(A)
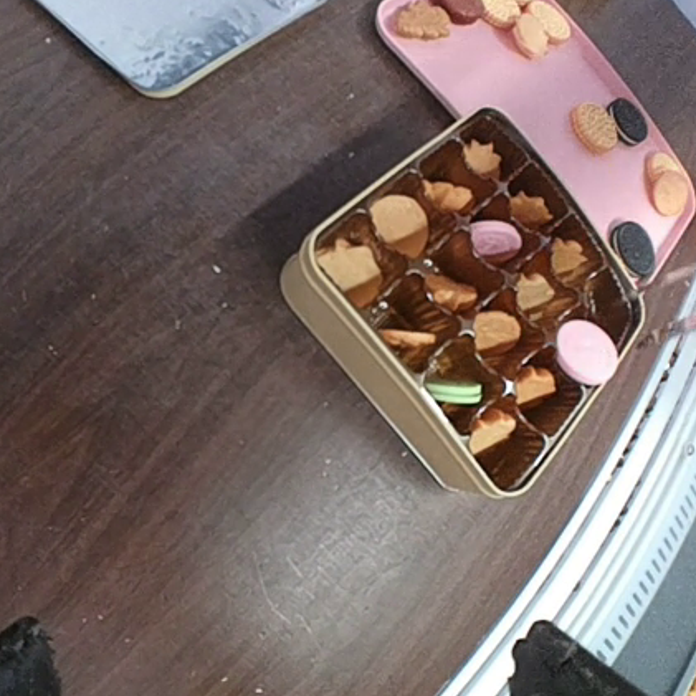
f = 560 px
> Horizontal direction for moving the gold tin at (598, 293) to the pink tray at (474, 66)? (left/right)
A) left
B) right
A)
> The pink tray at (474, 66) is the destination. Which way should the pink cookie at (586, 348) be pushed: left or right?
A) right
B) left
B)
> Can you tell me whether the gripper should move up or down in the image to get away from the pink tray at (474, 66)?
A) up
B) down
B)
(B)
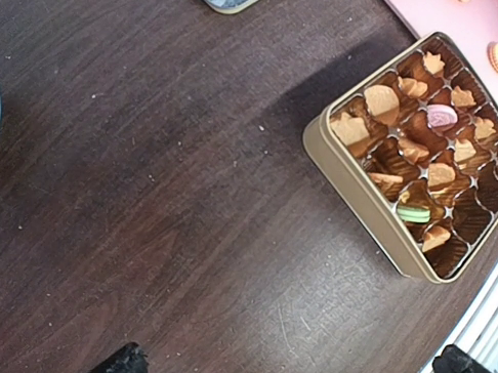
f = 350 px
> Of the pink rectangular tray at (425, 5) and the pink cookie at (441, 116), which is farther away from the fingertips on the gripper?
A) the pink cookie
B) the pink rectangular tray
B)
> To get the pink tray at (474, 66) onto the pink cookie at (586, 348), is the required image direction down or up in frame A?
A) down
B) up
A)
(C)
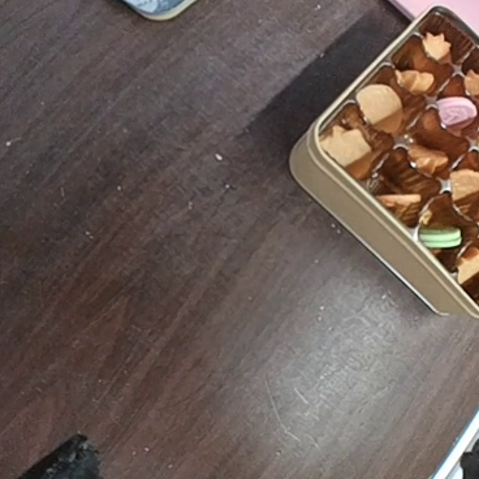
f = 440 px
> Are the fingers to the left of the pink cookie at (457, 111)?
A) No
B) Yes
B)
